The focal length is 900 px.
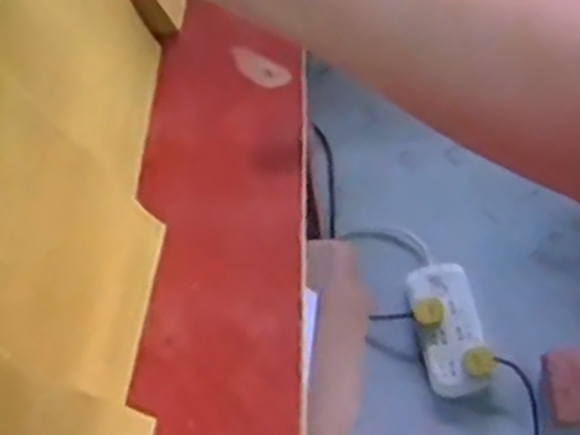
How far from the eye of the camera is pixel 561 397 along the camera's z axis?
120.3 centimetres

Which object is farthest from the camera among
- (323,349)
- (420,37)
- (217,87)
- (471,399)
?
(471,399)

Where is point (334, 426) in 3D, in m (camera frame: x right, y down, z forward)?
(0.043, 0.200, 0.864)

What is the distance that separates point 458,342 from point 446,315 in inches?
1.82

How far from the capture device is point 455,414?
54.00 inches

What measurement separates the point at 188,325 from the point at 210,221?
65mm

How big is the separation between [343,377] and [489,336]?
57.8cm

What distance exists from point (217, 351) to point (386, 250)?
0.954m

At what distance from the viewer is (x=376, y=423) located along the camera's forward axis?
4.457ft

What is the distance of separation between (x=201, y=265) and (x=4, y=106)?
18.4 cm

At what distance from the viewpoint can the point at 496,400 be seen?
4.472 ft

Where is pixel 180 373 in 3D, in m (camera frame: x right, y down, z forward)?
(-0.063, 0.091, 0.536)

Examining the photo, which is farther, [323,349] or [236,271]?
[323,349]

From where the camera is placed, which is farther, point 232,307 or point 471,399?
point 471,399

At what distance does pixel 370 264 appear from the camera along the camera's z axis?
4.680 ft

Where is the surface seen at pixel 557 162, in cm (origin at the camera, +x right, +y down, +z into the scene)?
(11.0, -2.3, 36.3)

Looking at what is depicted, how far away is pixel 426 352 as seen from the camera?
1388mm

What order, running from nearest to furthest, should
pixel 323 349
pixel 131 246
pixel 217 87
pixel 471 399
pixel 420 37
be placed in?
pixel 420 37
pixel 131 246
pixel 217 87
pixel 323 349
pixel 471 399

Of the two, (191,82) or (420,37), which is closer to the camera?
(420,37)

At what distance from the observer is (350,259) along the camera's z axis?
937mm

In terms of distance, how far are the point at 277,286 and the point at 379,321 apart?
87.4 cm

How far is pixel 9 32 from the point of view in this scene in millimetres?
413

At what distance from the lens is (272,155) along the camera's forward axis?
1.871ft
